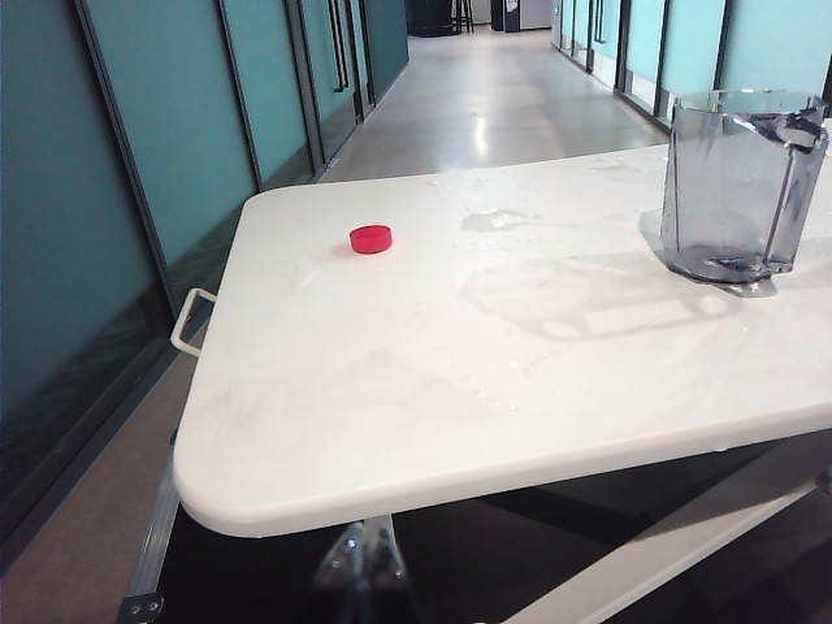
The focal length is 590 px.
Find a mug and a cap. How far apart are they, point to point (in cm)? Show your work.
Mug: pixel (741, 182), depth ≈ 31.9 cm
Cap: pixel (371, 237), depth ≈ 45.5 cm
Gap in the image plane ≈ 21.3 cm
Depth gap = 45.5 - 31.9 = 13.6 cm
Straight-line distance = sqrt(gap in the image plane^2 + depth gap^2) = sqrt(21.3^2 + 13.6^2) = 25.3 cm
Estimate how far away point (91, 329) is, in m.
1.555
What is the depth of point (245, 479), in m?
0.248
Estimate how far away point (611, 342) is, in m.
0.316
